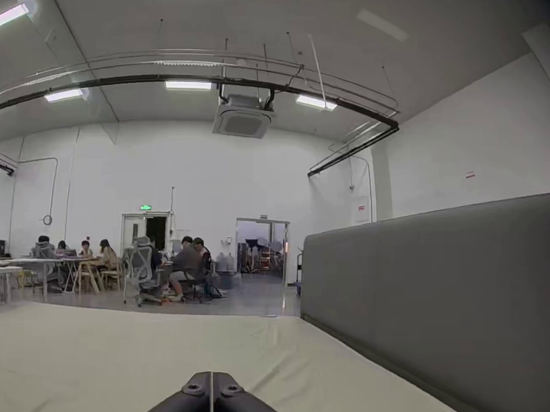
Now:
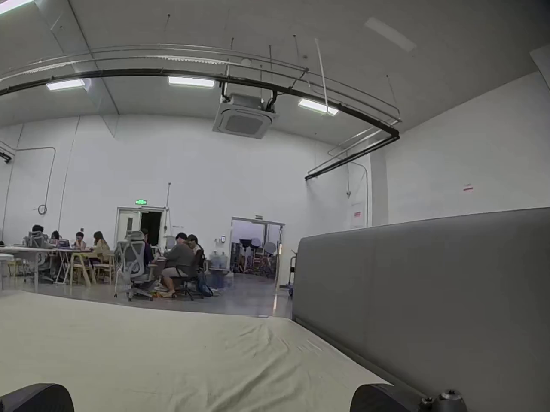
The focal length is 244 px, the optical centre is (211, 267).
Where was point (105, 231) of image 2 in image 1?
[111, 238]
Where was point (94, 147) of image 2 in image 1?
[96, 155]
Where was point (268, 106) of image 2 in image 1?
[266, 105]
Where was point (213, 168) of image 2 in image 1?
[215, 170]
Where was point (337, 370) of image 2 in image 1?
[345, 365]
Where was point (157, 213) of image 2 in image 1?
[162, 218]
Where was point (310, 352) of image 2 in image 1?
[319, 349]
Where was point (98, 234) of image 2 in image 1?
[104, 242]
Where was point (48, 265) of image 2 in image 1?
[56, 274]
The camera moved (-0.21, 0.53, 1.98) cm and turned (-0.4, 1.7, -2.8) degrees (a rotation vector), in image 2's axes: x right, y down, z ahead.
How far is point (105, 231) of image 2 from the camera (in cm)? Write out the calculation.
Same point in image 1: (111, 238)
Lens distortion: too large to triangulate
Depth by eye ~ 693.1 cm
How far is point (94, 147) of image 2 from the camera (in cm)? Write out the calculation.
Same point in image 1: (96, 155)
Lens distortion: too large to triangulate
Depth by eye ~ 668.0 cm
